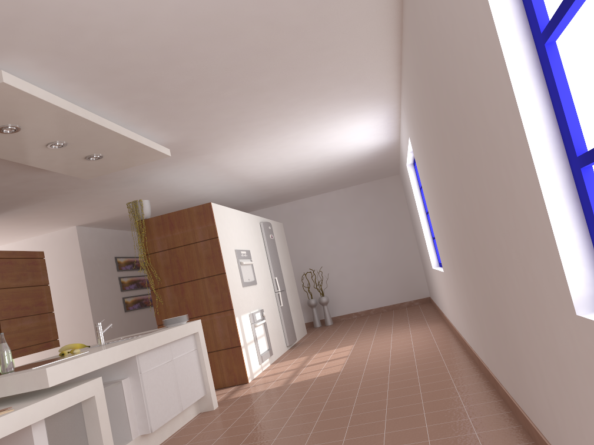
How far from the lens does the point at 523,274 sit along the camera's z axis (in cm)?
183

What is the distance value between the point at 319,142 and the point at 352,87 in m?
1.70

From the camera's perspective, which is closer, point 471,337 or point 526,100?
point 526,100

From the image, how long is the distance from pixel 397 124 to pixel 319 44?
2.83 m

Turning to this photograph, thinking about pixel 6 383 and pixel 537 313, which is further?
pixel 6 383

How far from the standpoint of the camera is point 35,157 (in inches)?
163

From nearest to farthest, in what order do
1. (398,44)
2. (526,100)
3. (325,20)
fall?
(526,100), (325,20), (398,44)

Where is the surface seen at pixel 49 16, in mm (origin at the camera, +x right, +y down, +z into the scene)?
(-1230, -1025, 2588)

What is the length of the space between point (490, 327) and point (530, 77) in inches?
73.7

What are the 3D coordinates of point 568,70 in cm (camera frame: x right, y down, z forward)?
(73, -41, 140)

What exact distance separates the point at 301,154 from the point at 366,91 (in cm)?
196

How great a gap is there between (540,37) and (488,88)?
0.31m

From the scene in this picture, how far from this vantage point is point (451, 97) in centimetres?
240

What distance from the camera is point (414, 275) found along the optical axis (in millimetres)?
9890

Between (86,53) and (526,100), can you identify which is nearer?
(526,100)

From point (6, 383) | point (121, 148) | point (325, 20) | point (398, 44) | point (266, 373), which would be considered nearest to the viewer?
point (6, 383)

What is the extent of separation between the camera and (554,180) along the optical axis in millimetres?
1386

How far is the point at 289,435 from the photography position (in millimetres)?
3331

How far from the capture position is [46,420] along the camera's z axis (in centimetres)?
279

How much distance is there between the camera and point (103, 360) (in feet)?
10.4

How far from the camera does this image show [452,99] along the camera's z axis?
93.8 inches

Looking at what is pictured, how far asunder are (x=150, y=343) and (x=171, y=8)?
7.54ft

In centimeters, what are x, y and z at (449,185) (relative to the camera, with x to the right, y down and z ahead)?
(94, -23, 321)
